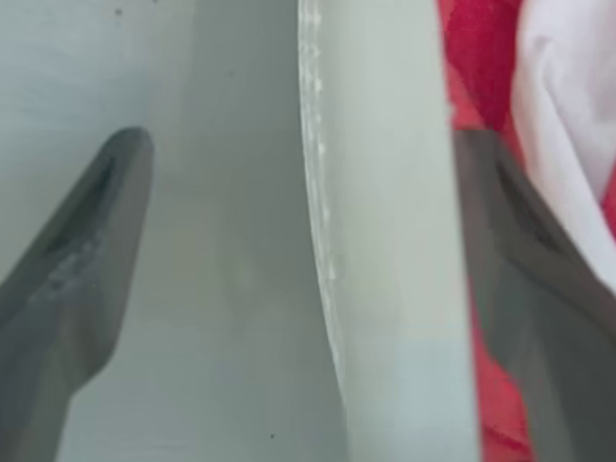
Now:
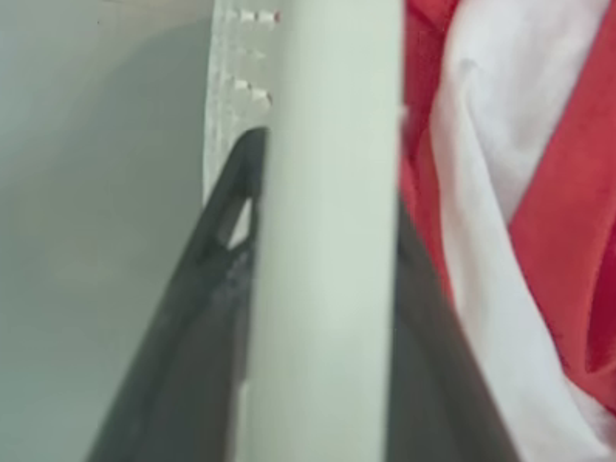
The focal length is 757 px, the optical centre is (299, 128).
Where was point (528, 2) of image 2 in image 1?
moved
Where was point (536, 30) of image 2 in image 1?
moved
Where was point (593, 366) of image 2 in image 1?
moved
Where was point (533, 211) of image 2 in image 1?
moved
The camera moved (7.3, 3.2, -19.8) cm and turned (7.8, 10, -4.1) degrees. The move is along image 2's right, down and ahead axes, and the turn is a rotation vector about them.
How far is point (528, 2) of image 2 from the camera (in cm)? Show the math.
Match in image 1: it moved, so can't triangulate
Depth: about 14.1 cm
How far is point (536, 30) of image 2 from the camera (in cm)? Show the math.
Match in image 1: it moved, so can't triangulate
Depth: about 14.1 cm
